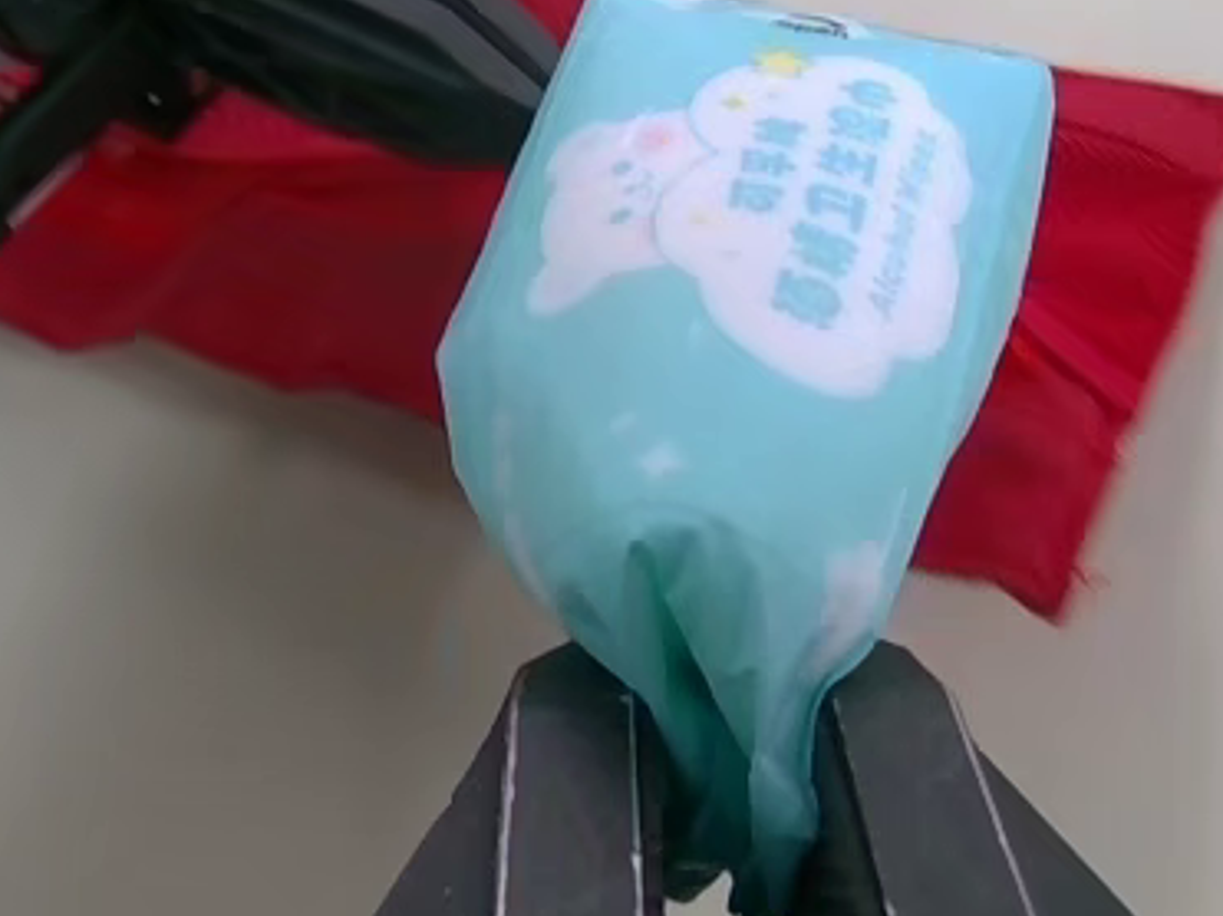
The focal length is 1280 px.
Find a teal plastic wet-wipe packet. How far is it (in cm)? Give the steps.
Location: (773, 261)
Edges: (450, 321), (932, 509)
Span in the image = √((932 - 450)² + (509 - 321)²) = 517 px
True span ≈ 3.9 cm
Depth = focal length × true span / span in the image = 1280 × 3.9 / 517 = 9.7 cm
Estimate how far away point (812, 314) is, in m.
0.09
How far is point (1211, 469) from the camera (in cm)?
23.1
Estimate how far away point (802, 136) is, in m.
0.10
